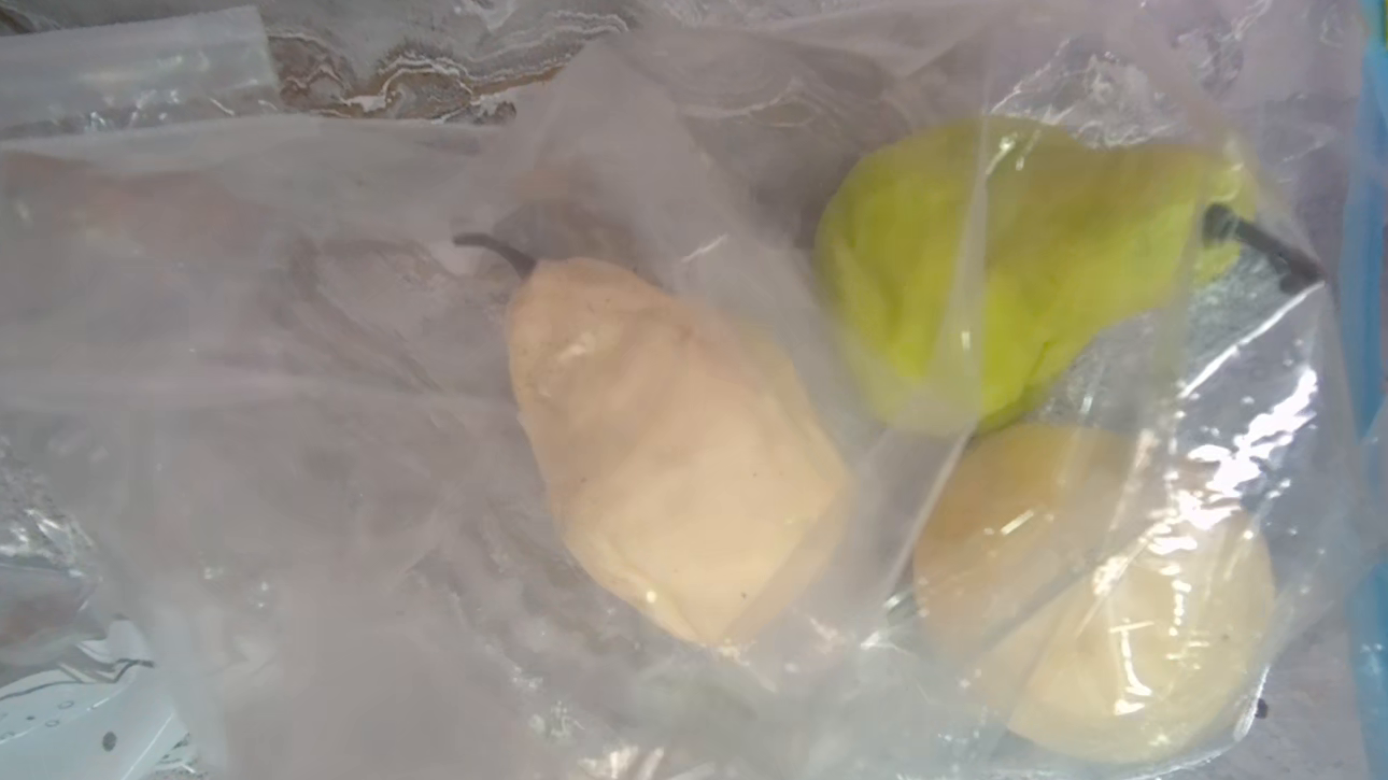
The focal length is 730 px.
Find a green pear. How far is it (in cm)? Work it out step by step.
Position in the image: (1091, 217)
Edges: (842, 326), (1239, 164)
Span in pixels = √((1239 − 842)² + (326 − 164)²) = 429 px
Actual span ≈ 9.2 cm
Distance = focal length × actual span ÷ span in pixels = 730 × 9.2 ÷ 429 = 15.7 cm
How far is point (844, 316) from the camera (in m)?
0.165
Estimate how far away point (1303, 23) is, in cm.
20.4
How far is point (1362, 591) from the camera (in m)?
0.231
